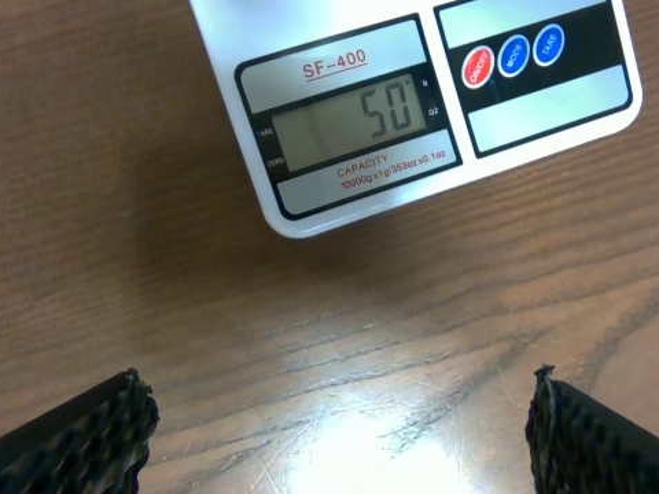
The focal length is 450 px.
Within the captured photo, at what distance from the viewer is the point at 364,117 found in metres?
0.153

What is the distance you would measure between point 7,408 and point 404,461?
5.65 inches

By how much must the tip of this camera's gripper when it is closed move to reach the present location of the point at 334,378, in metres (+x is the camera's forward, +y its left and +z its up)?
(0.072, 0.001, -0.015)

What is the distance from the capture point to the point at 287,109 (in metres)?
0.150

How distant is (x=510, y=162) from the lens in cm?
16.3

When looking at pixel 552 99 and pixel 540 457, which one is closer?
pixel 540 457

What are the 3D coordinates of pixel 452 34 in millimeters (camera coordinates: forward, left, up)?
(154, -43, 74)

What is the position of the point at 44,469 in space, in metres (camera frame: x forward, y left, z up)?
(0.072, 0.046, -0.036)

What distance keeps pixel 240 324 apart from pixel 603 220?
15.0 cm

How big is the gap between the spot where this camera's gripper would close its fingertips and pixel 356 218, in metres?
0.077

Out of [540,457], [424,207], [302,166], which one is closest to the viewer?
[540,457]

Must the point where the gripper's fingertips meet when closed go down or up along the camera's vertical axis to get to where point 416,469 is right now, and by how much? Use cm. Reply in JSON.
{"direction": "down", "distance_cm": 5.1}

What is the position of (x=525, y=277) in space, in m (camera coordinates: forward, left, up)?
(0.174, -0.078, -0.012)

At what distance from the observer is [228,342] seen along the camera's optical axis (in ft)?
0.539

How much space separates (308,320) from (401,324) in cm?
3.6

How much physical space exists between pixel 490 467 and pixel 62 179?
0.193 meters

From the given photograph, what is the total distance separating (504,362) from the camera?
0.172 metres

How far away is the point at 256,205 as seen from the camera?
0.167m

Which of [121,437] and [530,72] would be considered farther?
[530,72]

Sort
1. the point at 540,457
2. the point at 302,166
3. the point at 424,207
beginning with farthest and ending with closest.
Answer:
the point at 424,207 > the point at 302,166 > the point at 540,457

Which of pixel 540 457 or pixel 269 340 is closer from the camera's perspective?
pixel 540 457

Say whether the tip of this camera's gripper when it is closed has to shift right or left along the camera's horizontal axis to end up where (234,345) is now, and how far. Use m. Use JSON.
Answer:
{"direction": "left", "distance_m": 0.037}

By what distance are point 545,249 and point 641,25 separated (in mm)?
105

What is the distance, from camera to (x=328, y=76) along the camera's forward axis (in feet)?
0.493

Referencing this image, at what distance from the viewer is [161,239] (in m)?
0.164

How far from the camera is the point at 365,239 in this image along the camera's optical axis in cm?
17.0

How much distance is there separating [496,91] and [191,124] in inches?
4.41
